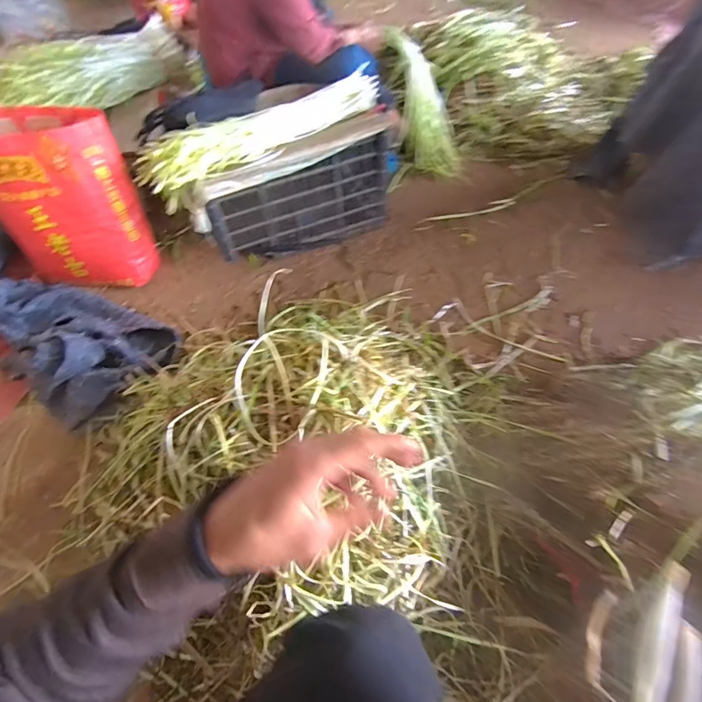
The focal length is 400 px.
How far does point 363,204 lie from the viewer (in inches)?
46.05

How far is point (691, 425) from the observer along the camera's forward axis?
65.7 cm

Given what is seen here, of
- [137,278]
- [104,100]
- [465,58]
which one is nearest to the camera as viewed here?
[137,278]

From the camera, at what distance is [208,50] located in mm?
1255

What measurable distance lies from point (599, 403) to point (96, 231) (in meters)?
1.166

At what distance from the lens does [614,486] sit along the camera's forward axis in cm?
60.5

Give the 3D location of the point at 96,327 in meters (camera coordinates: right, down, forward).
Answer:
(-0.640, -0.060, 1.015)

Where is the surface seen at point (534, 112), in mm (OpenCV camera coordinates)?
(717, -931, 1581)

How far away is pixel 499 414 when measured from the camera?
0.845 meters

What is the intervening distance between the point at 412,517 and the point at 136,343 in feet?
2.531

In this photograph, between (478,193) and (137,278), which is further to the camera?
(478,193)

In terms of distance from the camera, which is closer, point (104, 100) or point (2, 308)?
point (2, 308)

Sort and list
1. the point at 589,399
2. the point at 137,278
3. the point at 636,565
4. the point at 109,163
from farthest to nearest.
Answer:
the point at 137,278, the point at 109,163, the point at 589,399, the point at 636,565

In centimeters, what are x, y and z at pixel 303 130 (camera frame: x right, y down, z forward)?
(-12.0, -55.4, 101.7)

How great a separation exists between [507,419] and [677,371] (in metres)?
0.368

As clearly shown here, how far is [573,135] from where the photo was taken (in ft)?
4.796

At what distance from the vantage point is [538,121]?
60.31 inches

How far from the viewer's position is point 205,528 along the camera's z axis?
0.250 meters

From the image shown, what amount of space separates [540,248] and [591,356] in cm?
38.9

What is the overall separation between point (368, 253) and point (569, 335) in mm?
584

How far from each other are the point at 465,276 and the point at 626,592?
796mm

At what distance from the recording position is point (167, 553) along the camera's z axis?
0.819ft

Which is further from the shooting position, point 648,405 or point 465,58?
point 465,58
